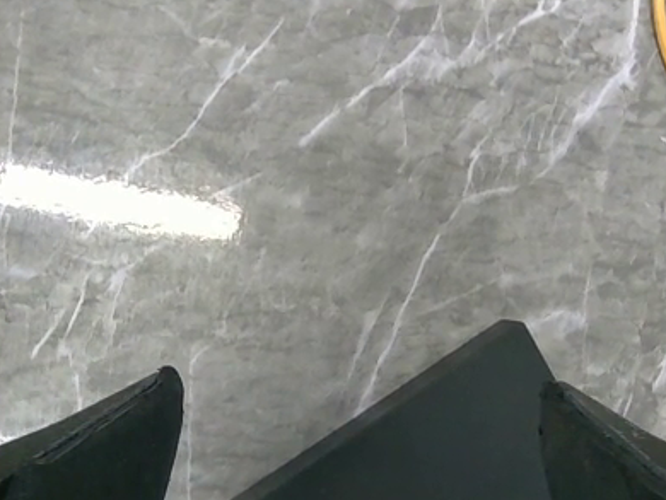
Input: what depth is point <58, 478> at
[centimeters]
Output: Looks like 9.6 cm.
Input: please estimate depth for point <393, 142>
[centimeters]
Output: Looks like 32.5 cm.
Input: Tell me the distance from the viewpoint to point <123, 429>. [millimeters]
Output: 118 mm, roughly.
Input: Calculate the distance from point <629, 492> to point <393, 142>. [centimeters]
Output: About 25.0 cm, straight-line.
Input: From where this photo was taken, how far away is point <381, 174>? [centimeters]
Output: I'd say 32.3 cm.
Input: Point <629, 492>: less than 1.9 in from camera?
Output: No.
